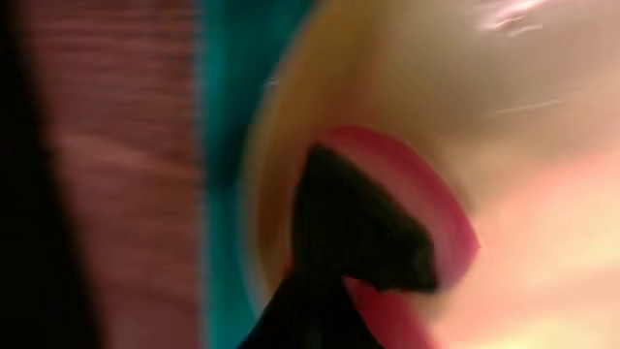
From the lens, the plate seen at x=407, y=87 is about 8.7 cm away.
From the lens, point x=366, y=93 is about 9.1 cm away.
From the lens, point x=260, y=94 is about 9.5 cm away.
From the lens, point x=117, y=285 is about 14.5 cm away.
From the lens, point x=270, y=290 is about 12.4 cm away.
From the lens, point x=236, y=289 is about 13.0 cm away.
